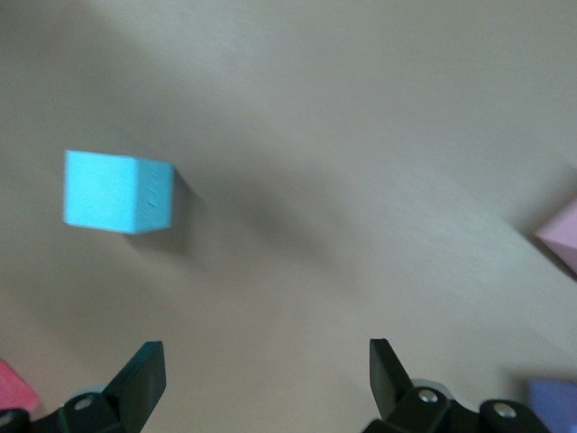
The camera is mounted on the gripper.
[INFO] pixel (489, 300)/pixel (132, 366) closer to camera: pixel (132, 366)
